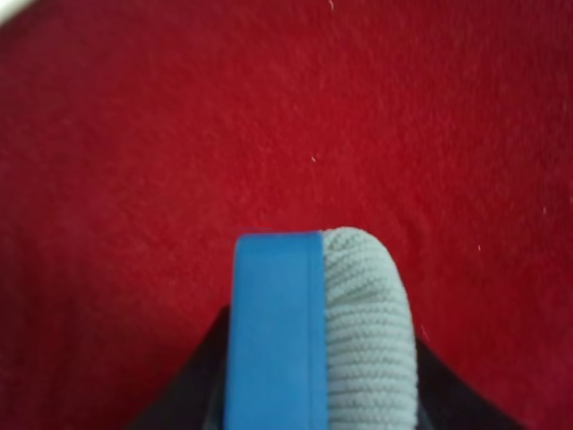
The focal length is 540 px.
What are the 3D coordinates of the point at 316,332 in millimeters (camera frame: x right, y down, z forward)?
(4, 18, 83)

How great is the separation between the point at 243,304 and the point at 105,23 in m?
0.189

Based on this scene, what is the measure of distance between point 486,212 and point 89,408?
0.626 feet

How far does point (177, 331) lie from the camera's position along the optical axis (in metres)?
0.233

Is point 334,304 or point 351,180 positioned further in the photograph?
point 351,180

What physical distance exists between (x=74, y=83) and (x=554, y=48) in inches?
8.45

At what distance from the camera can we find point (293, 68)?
0.241 metres

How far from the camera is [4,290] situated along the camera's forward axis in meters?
0.226

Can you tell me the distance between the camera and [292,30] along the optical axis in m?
0.241

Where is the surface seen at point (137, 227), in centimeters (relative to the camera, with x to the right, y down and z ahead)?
(-6.4, 0.5, 23.2)

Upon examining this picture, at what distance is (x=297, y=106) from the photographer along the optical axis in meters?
0.241

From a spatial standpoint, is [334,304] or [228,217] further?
[228,217]

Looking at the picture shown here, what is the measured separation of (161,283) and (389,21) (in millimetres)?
153

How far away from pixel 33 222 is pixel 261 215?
0.094 metres

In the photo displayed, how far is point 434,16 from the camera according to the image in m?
0.248

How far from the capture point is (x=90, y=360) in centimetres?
22.9

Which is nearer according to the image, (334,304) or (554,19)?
(334,304)

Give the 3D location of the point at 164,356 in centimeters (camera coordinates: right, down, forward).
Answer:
(-5.3, 5.9, 23.2)

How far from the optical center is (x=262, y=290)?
0.287 ft

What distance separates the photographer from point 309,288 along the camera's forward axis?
8.7 centimetres

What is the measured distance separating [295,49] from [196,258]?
0.332 feet
